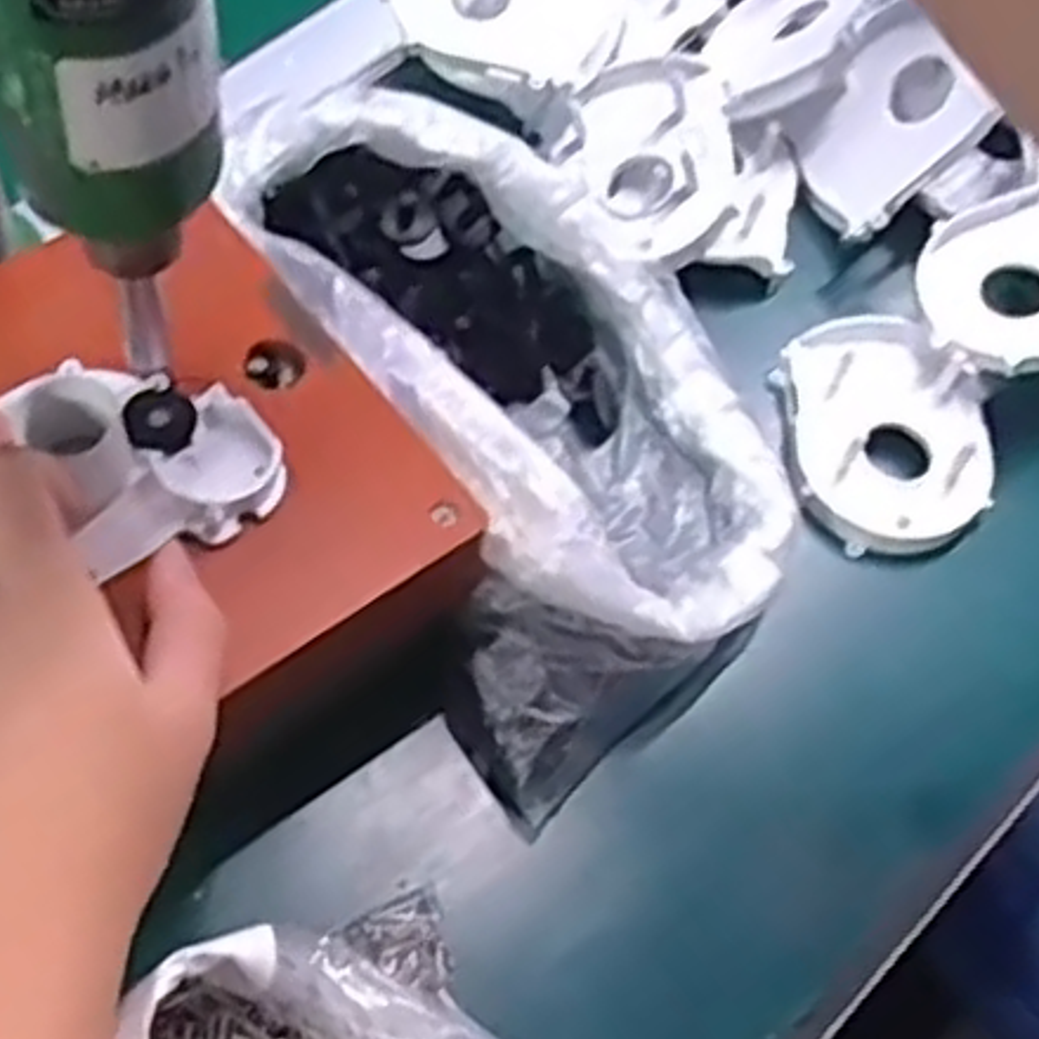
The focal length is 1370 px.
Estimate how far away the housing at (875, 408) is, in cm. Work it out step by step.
Edges: (883, 315), (883, 557)
Physical span ≈ 8.2 cm
Span in pixels = 557 − 315 = 242 px
Distance = focal length × physical span ÷ span in pixels = 1370 × 8.2 ÷ 242 = 46.4 cm
